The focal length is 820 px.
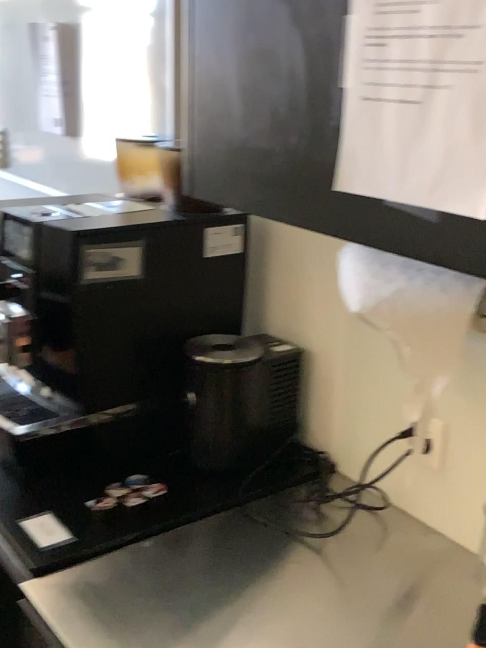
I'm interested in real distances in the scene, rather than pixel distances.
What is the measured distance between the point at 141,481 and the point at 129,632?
1.21 feet

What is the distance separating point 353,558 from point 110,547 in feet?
1.22

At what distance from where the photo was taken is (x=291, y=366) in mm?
1508

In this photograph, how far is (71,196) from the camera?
239cm

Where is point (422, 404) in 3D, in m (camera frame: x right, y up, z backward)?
(0.30, -0.13, -1.36)

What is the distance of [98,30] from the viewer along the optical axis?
2085 millimetres

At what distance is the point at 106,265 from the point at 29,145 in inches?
55.5

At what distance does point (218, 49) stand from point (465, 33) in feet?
1.30

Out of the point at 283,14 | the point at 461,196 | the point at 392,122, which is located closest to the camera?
the point at 461,196

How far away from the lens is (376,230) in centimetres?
86

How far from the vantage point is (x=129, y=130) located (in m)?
2.00

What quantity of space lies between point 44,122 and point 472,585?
6.07 ft

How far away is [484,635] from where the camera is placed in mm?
1076

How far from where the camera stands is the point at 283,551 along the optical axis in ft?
4.24

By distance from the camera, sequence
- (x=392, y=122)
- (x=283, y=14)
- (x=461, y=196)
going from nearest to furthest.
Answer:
1. (x=461, y=196)
2. (x=392, y=122)
3. (x=283, y=14)

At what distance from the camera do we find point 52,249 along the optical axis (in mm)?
1386

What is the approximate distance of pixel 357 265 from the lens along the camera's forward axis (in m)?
1.20

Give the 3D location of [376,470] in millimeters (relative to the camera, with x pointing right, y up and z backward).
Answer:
(240, -262, -1486)

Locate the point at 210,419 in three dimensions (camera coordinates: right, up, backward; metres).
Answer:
(-0.06, -0.17, -1.48)

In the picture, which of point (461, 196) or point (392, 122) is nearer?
point (461, 196)

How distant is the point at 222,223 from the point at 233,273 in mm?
100

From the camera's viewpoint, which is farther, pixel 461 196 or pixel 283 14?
pixel 283 14
